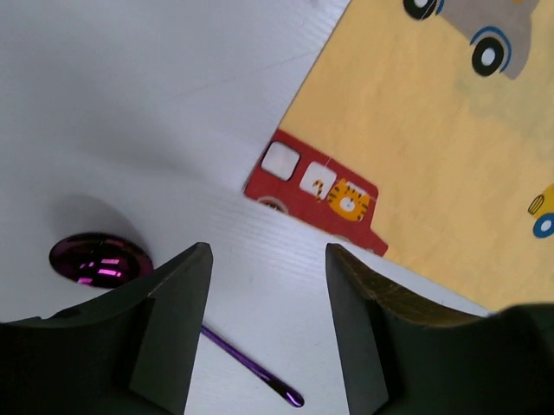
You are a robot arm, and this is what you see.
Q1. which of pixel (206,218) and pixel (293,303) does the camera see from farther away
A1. Pixel (293,303)

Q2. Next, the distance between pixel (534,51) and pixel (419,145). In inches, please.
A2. Approximately 2.8 in

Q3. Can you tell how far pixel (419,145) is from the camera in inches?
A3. Approximately 7.1 in

